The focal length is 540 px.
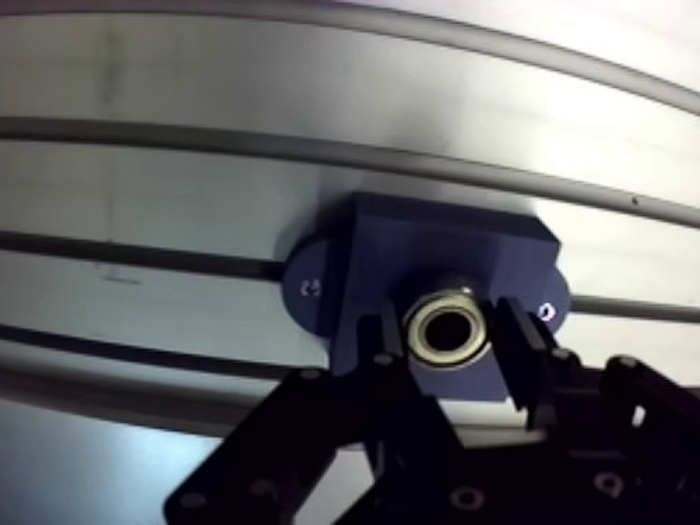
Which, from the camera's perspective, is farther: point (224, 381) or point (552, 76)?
point (224, 381)

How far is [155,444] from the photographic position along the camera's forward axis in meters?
0.23

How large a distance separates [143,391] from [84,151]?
11.6 centimetres

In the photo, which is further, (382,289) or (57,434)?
(57,434)

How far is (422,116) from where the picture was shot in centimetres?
18.5

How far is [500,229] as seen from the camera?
0.18 metres

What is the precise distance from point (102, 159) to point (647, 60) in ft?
0.70

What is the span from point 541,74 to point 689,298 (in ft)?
0.45

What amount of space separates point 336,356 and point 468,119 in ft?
0.33

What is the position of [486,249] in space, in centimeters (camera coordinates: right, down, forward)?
(4.8, -0.5, 18.3)

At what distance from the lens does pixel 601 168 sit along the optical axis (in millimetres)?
195

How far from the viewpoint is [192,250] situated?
21.1cm

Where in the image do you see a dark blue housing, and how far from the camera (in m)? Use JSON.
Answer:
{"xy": [447, 247], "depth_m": 0.182}

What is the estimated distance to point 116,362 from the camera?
227 millimetres

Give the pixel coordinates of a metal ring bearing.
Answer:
(450, 327)

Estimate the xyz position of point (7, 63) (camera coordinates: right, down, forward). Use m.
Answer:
(-0.131, -0.077, 0.165)

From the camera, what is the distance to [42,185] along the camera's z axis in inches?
7.40

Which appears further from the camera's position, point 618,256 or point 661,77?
point 618,256

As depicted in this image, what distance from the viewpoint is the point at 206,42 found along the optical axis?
16.9 centimetres
